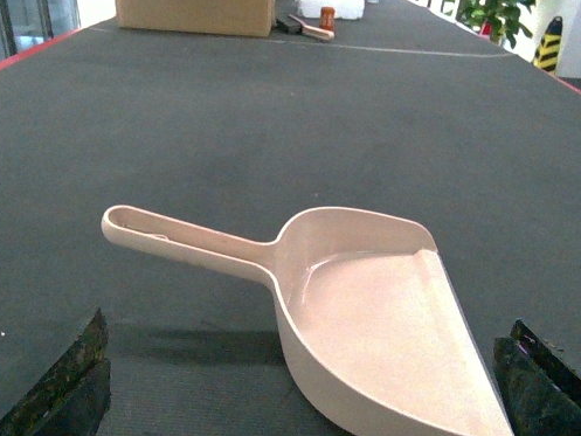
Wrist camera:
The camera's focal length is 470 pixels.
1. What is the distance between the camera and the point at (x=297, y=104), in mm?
Seen from the camera, the point at (x=297, y=104) lies at a depth of 910 mm.
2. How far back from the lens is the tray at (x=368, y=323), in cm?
From the lens, the tray at (x=368, y=323) is about 38.8 cm away.
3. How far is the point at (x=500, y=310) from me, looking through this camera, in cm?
From the viewpoint of this photo, the point at (x=500, y=310) is 41.2 cm away.
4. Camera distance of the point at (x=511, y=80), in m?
Along the camera's viewing axis, the point at (x=511, y=80) is 1.086 m out.
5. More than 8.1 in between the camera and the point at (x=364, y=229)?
yes
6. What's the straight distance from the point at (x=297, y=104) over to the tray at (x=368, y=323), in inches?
The real-world distance between the point at (x=297, y=104) and the tray at (x=368, y=323) is approximately 23.9 in.
